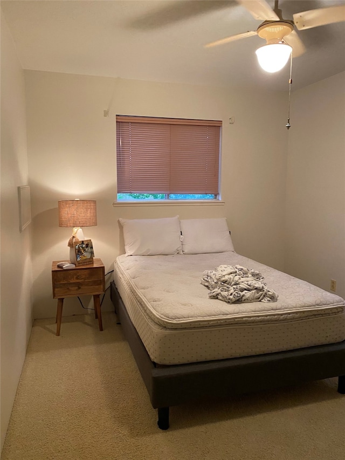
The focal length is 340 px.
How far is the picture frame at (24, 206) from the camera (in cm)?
280.5
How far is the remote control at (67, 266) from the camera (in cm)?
312.6
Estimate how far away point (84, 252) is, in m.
3.199
